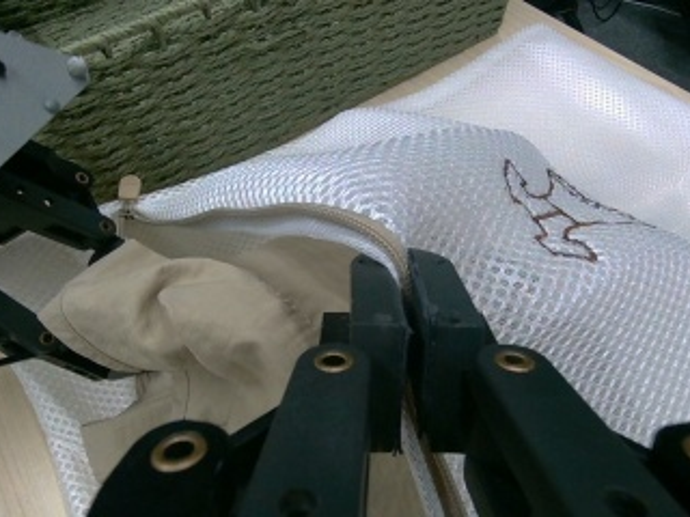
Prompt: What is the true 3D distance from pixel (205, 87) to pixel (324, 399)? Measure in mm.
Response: 246 millimeters

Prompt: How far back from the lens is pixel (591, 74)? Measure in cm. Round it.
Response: 37 centimeters

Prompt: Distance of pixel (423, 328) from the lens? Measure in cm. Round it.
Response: 8 centimeters

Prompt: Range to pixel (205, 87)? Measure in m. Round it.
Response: 0.27 meters

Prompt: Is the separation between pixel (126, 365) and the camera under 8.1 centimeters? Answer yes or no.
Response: no

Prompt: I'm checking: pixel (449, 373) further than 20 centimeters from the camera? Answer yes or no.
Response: no

